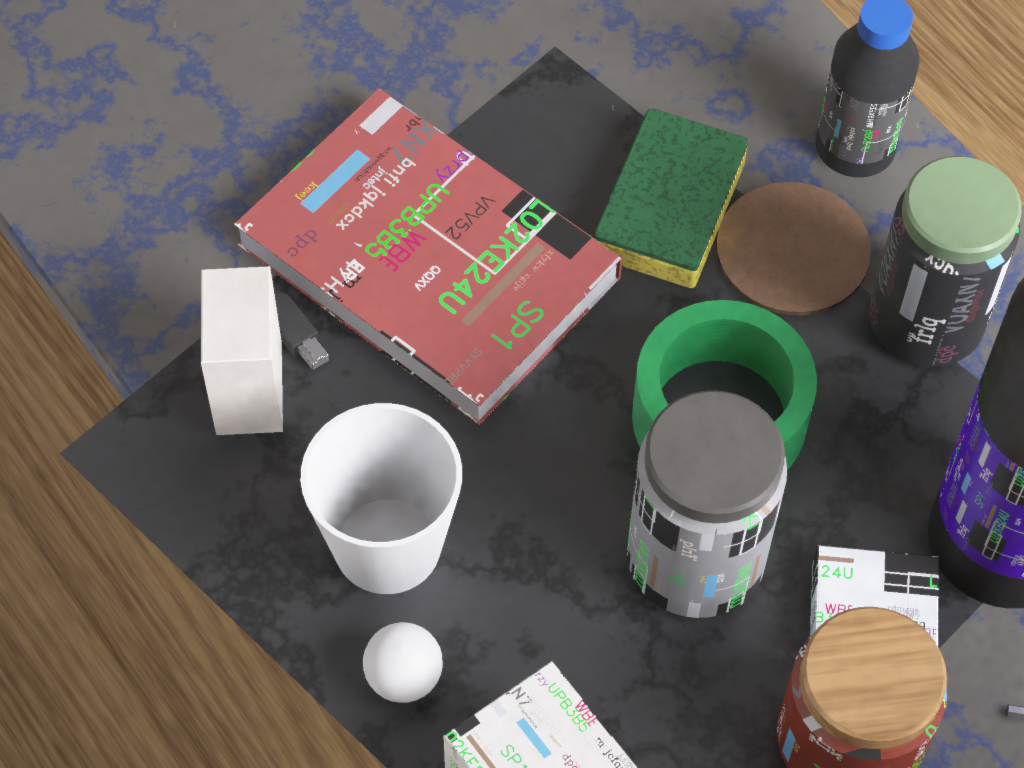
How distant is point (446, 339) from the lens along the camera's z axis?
4.460ft

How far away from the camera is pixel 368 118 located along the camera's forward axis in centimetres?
143.5

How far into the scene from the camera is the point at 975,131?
2548 mm

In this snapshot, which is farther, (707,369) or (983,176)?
(707,369)

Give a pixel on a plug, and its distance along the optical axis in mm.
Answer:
[299,332], 1375 mm

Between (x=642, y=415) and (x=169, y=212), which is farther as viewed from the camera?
(x=169, y=212)

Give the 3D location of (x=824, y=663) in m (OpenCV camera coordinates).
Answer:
(0.158, 0.141, 1.185)

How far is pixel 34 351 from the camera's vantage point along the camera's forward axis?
2403 millimetres

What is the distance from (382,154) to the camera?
1.422 m

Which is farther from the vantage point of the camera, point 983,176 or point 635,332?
point 635,332

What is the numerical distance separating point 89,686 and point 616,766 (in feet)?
3.757

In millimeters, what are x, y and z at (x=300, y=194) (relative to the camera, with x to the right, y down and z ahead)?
(-127, -114, 1407)

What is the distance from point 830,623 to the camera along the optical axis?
1.196m

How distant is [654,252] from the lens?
1.387 m

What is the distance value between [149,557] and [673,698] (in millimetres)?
1106

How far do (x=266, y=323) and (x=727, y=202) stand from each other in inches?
12.08

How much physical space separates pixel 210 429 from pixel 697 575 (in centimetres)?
30.3

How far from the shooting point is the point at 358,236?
1393 millimetres

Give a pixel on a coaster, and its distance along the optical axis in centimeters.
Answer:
[793, 248], 141.5 centimeters
